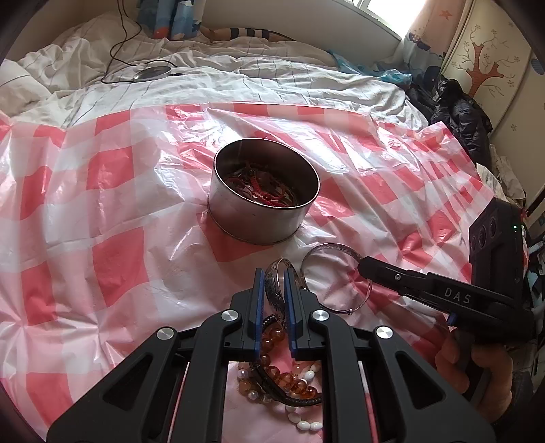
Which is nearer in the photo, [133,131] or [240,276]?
[240,276]

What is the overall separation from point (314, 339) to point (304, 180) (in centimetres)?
17.2

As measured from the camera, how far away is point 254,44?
601 millimetres

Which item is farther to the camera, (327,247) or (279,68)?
(279,68)

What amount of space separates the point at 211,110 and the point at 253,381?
346 mm

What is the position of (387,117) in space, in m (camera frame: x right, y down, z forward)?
(0.414, -0.370, 0.595)

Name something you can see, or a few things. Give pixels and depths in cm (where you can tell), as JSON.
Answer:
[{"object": "black bracelet", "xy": [290, 399]}, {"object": "red-and-white plastic sheet", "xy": [112, 252], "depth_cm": 13.8}, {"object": "round metal tin", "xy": [262, 218], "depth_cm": 16.3}]

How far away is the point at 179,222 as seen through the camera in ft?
0.55

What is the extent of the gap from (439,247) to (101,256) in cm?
44.7

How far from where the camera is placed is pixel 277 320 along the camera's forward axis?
144 millimetres

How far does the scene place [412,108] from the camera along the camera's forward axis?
704 mm

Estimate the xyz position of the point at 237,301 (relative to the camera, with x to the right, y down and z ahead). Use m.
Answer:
(-0.015, 0.037, 0.092)

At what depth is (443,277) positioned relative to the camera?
10.1 centimetres

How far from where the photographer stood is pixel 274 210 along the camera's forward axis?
0.15 meters

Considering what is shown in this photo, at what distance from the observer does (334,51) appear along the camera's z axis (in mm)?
768

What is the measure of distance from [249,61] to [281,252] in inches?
25.04

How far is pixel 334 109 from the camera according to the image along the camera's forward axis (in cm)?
36.6

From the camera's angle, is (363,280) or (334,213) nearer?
(363,280)
